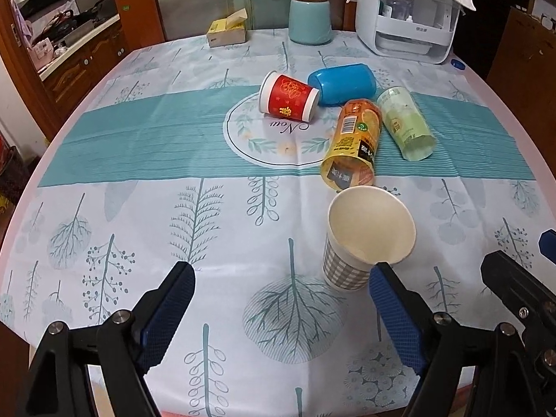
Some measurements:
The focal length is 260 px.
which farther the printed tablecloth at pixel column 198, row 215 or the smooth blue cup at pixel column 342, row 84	smooth blue cup
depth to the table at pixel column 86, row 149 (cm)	38.0
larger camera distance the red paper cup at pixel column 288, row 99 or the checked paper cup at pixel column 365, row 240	red paper cup
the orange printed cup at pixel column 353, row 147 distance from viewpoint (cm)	26.5
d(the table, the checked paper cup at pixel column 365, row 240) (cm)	49.3
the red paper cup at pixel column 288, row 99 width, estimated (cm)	8.5
